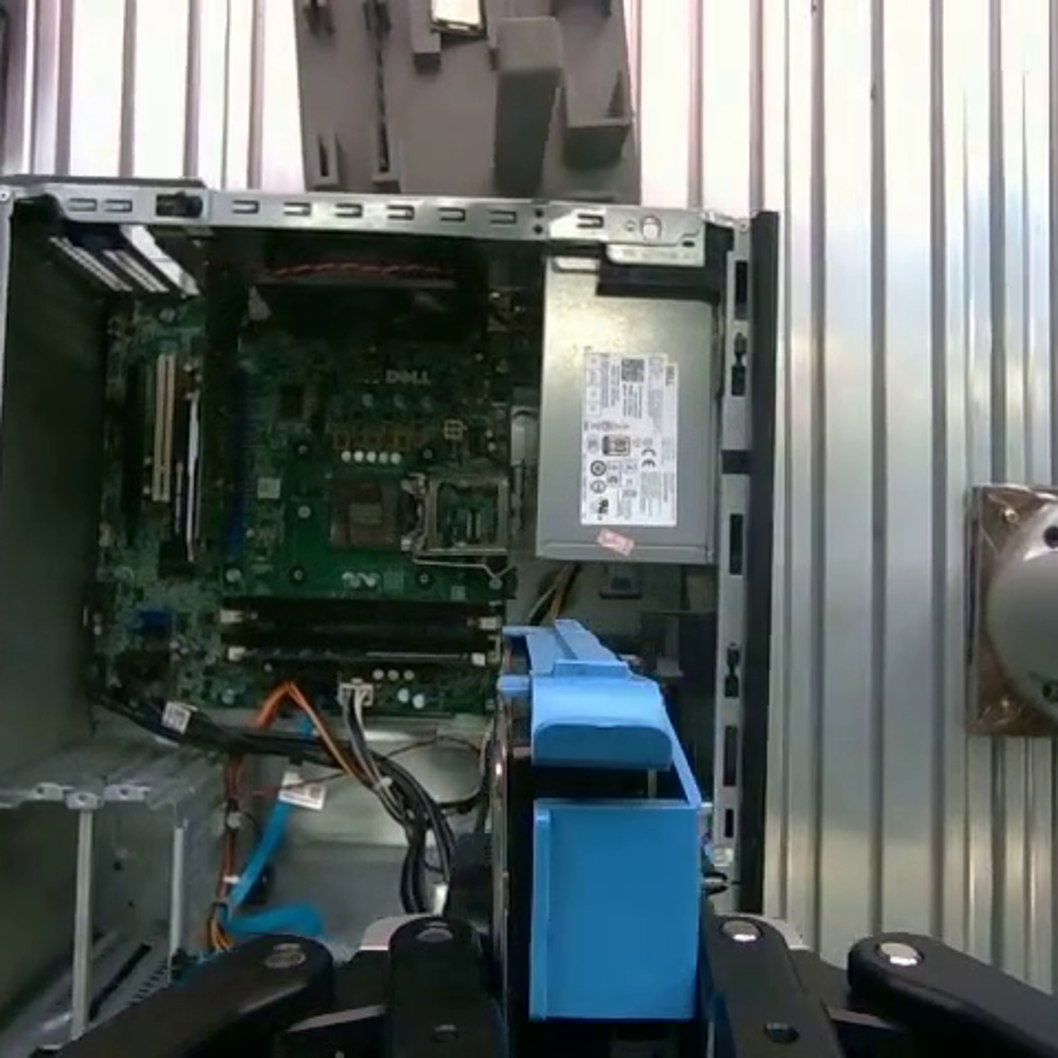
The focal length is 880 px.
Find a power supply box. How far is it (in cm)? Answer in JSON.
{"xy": [627, 430], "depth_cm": 39.0}
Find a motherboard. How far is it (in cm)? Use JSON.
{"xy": [322, 486], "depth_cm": 52.4}
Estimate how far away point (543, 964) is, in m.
0.105
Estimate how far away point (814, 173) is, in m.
0.562
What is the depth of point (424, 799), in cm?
46.5
